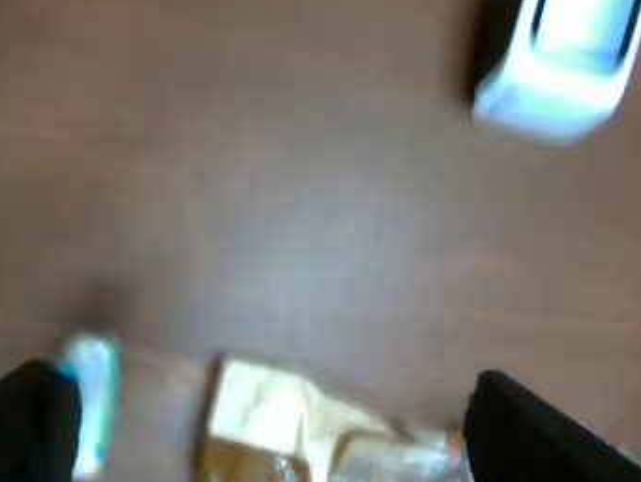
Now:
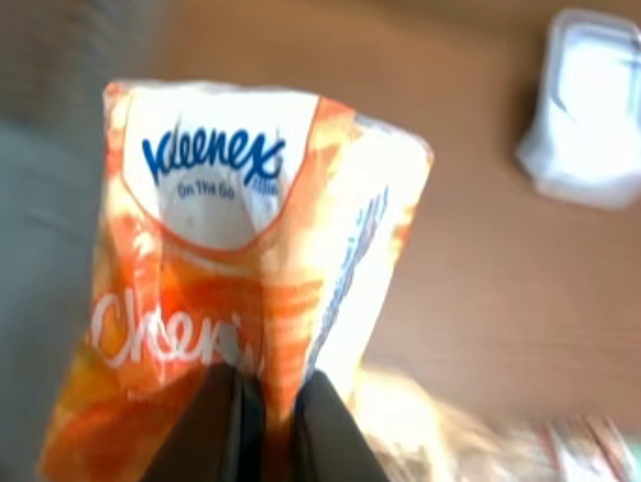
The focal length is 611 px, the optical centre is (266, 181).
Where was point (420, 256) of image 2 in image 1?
[339, 217]
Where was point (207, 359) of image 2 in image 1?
moved
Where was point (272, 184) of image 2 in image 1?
moved
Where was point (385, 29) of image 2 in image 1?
out of view
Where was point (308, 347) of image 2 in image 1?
moved
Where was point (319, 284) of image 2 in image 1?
moved
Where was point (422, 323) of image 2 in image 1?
[332, 300]
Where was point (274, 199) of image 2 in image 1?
moved
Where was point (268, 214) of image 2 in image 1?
out of view
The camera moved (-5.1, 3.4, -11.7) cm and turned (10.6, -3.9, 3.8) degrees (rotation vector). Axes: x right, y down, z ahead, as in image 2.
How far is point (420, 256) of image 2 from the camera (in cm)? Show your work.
Same point in image 1: (339, 217)
Lens distortion: small
Corrected for the turn = (339, 217) rotated by (-10.6, 3.9, -3.8) degrees = (391, 327)
Parallax in y = 327 - 256 = 71 px
Pixels from centre = 327 - 181 = 146 px
Depth = (focal length * move down - pixels from centre * move ahead) / parallax = (611 * 3.4 - 146 * (-11.7)) / 71 = (2077.4 - (-1708.2)) / 71 = 3785.6 / 71 = 53.3 cm
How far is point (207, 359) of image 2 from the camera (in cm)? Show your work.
Same point in image 1: it moved, so can't triangulate
Estimated depth: about 9.6 cm
